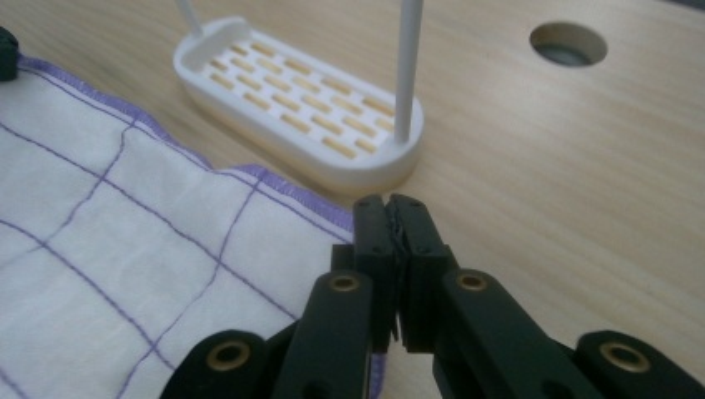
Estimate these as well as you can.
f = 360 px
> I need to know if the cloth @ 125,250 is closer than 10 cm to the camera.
nope
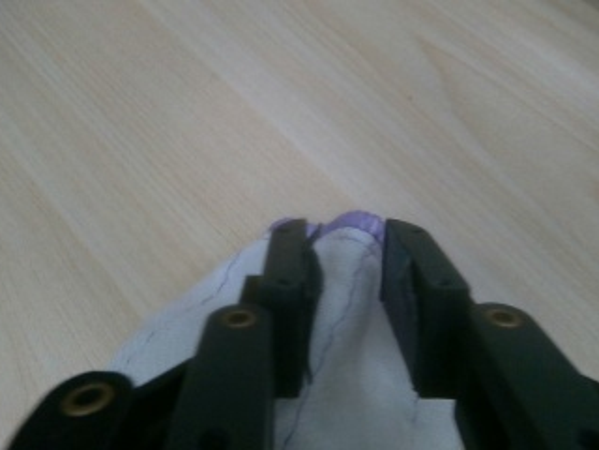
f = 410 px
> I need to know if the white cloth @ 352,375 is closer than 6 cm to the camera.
nope
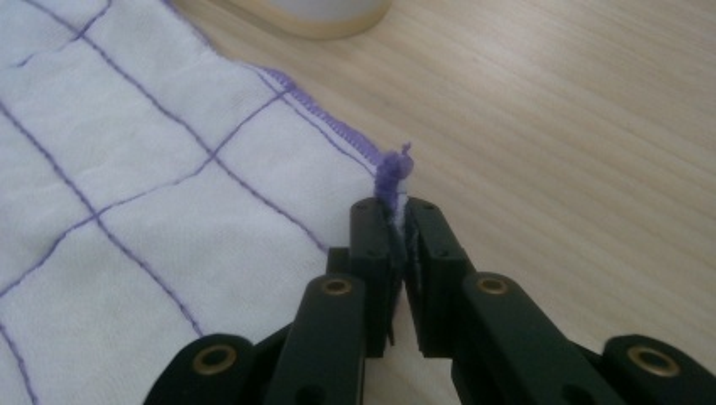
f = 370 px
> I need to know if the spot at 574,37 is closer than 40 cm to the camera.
yep
